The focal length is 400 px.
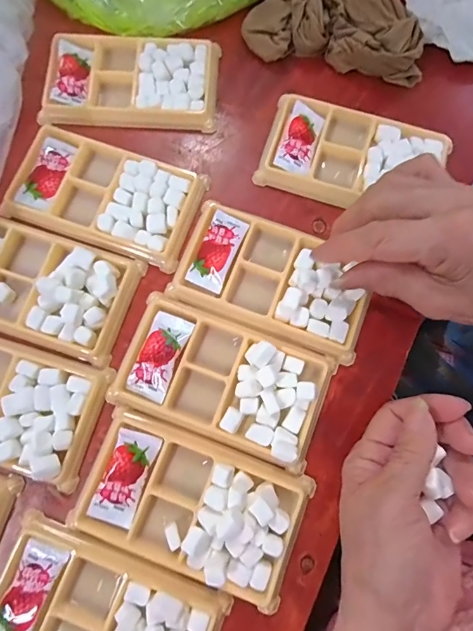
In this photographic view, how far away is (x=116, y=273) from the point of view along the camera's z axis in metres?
0.281

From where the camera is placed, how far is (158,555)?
0.243 meters

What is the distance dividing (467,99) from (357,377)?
250 millimetres

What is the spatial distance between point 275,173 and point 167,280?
0.113m

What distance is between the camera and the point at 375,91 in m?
0.322

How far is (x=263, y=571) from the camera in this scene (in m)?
0.239

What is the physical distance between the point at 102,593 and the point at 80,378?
0.132 m

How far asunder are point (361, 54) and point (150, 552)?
383 mm

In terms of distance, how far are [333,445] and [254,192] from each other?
0.192 m

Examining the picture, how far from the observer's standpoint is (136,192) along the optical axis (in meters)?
0.292

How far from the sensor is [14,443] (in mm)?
249

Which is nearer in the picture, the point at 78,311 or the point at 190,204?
the point at 78,311

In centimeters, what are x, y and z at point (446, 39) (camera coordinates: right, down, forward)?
(16.8, -22.0, 31.8)

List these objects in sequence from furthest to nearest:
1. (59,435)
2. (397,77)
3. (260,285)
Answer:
(397,77) > (260,285) > (59,435)

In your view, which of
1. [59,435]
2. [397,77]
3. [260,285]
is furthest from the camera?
[397,77]

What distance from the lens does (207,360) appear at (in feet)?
0.900

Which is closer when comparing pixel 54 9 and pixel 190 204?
pixel 190 204

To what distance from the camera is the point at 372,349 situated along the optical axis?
0.277m

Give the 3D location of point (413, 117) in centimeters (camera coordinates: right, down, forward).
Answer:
(14.1, -15.8, 31.6)

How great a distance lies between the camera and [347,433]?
0.870ft

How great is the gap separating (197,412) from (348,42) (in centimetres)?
30.3

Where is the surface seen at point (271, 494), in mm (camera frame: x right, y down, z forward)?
(22, 112, 248)

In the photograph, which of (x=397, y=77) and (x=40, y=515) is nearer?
(x=40, y=515)
